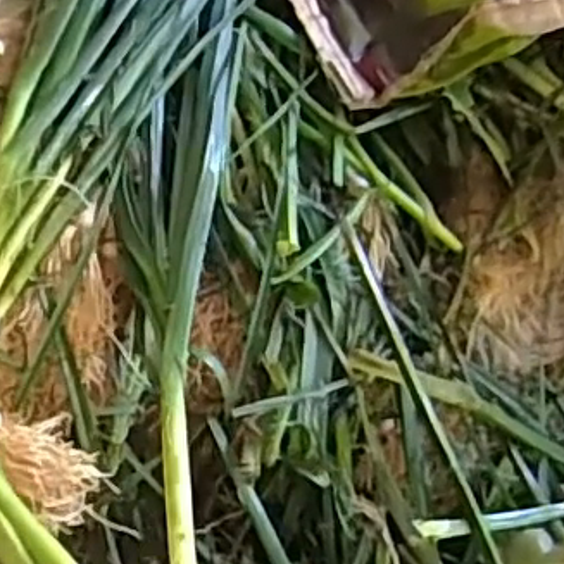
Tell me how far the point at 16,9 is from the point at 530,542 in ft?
1.737

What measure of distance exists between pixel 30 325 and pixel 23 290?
0.074 feet

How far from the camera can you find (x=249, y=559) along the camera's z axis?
73.8cm

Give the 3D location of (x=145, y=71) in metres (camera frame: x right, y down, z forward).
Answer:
(-0.094, -0.146, 0.659)

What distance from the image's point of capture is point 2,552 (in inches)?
18.49

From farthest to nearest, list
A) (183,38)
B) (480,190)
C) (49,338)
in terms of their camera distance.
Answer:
(480,190)
(183,38)
(49,338)

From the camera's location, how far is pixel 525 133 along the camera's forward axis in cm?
77.3

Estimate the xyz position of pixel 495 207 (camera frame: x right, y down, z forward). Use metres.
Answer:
(0.170, -0.060, 0.788)

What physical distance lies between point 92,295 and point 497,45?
1.118 ft

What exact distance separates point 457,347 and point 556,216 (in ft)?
0.408

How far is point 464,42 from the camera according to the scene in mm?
705

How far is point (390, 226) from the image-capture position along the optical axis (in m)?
0.725

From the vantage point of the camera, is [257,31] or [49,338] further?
[257,31]

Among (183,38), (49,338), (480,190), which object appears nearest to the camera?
(49,338)

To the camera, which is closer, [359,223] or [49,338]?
[49,338]

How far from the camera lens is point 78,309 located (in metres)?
0.632

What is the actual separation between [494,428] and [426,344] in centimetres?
8.3

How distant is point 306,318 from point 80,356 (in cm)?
15.7

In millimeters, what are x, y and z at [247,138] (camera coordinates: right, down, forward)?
(-26, -105, 705)

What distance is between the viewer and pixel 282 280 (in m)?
0.664

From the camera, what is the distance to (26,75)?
2.046ft

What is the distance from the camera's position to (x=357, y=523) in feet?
2.358

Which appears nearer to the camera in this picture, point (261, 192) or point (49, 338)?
point (49, 338)
